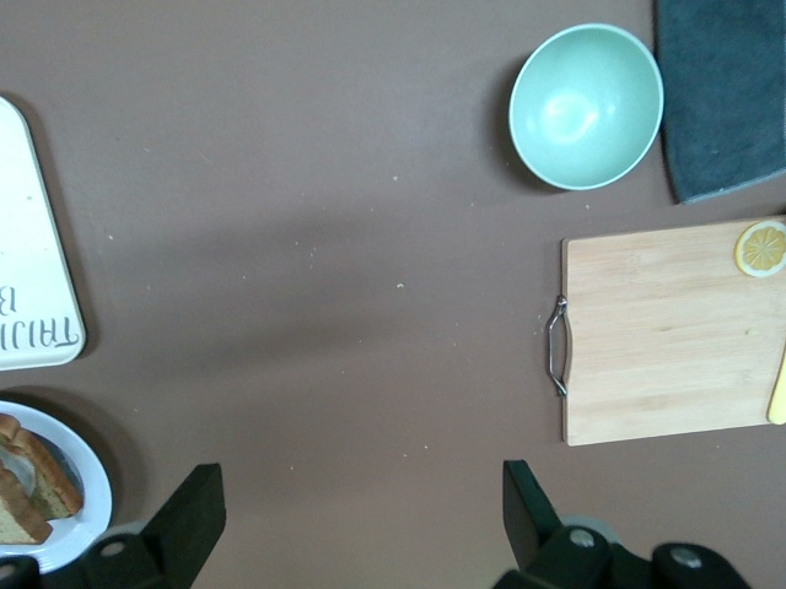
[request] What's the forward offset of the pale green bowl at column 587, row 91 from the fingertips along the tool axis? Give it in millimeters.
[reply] 293
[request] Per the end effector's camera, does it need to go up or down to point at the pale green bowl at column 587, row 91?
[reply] up
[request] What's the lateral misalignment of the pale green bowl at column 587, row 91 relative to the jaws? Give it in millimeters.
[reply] right 189
